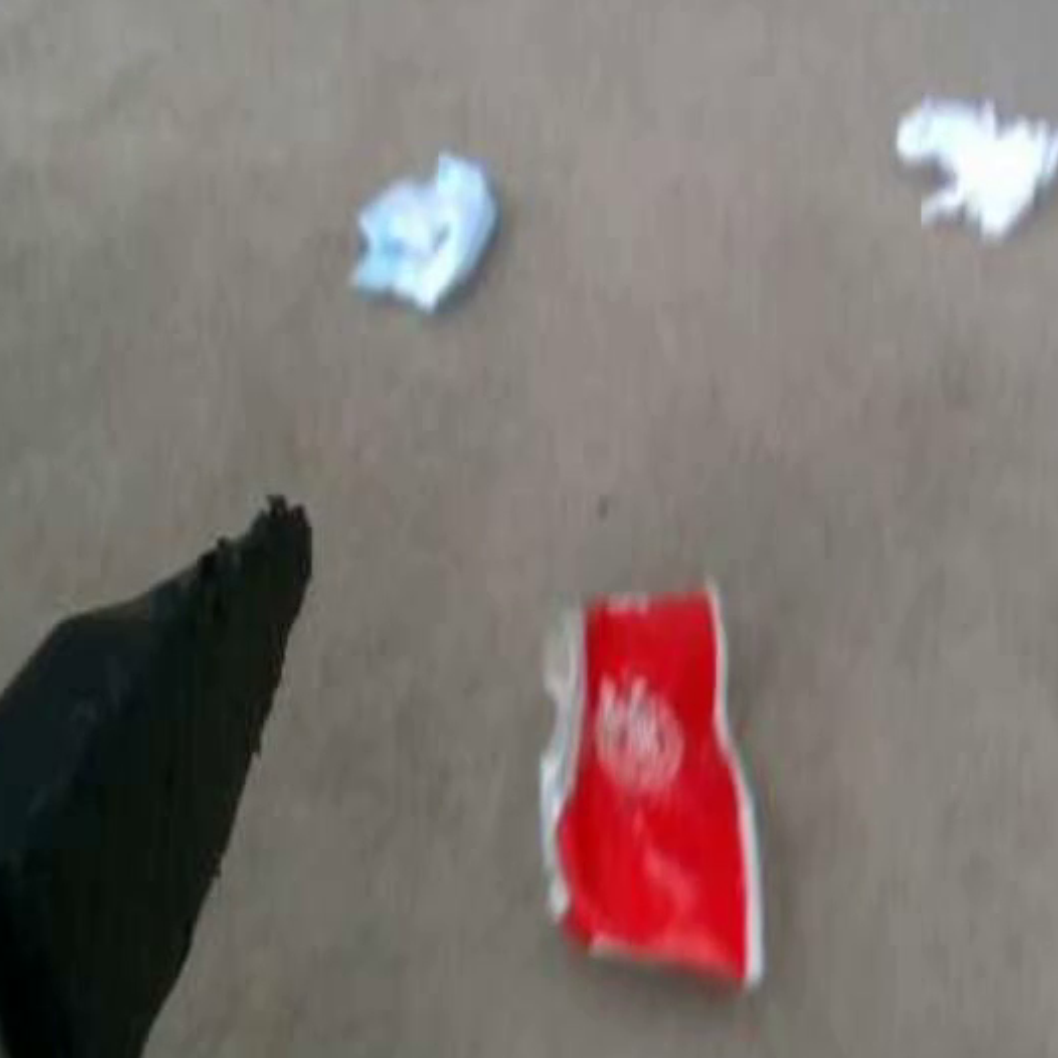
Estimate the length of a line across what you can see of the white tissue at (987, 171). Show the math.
True span ≈ 10.6 cm
Opposite edges: (895, 148), (1047, 186)
Apparent span = √((1047 − 895)² + (186 − 148)²) = 157 px
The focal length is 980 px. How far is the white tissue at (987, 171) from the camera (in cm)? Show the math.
Distance = focal length × true span / apparent span = 980 × 10.6 / 157 = 66.2 cm
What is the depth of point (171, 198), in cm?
76.8
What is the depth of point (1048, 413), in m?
0.570
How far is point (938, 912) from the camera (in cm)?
42.2
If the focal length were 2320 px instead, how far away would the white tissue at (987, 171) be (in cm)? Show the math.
Distance = focal length × true span / apparent span = 2320 × 10.6 / 157 = 156.6 cm
